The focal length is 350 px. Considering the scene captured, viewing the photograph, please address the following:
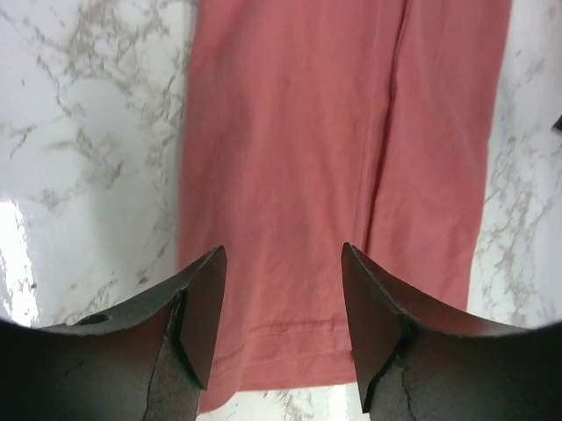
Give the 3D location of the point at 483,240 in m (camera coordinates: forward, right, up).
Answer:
(0.308, 0.178, -0.026)

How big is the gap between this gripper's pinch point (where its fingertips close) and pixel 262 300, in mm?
66

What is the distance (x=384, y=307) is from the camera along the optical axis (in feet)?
0.271

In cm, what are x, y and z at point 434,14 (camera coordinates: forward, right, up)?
(26.3, 11.5, 15.3)

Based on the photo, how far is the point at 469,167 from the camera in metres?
0.284

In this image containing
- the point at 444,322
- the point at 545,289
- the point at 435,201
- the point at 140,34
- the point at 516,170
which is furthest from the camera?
the point at 545,289

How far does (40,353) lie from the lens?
0.041 meters

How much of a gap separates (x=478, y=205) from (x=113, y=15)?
29.2 cm

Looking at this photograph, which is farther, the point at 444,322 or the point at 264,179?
the point at 264,179

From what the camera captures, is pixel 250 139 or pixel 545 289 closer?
pixel 250 139

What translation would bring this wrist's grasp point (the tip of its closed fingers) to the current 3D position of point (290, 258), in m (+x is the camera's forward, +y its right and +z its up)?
(0.064, 0.004, -0.010)

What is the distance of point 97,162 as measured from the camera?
0.160 m

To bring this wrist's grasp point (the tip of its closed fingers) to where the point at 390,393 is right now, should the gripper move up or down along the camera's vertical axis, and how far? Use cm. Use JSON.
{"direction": "down", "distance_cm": 2.4}

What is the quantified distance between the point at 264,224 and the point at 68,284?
10.2 centimetres

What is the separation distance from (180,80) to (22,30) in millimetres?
66

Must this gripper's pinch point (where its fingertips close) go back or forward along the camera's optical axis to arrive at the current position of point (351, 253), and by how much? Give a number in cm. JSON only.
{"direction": "back", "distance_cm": 2.0}

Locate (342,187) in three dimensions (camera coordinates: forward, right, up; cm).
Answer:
(22.7, 3.7, 1.6)

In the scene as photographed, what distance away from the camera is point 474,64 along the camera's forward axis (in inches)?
11.37

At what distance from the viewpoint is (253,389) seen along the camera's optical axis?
0.670 ft

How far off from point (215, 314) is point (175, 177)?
0.274 feet

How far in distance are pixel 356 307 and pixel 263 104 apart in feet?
0.414

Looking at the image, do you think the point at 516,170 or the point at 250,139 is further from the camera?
the point at 516,170

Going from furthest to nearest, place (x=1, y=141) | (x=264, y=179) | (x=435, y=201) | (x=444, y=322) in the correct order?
(x=435, y=201)
(x=264, y=179)
(x=1, y=141)
(x=444, y=322)

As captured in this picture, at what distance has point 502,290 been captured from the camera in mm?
328

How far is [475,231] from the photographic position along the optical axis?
11.49 inches

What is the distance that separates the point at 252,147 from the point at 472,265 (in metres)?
0.231

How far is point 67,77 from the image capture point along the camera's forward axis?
0.153 metres
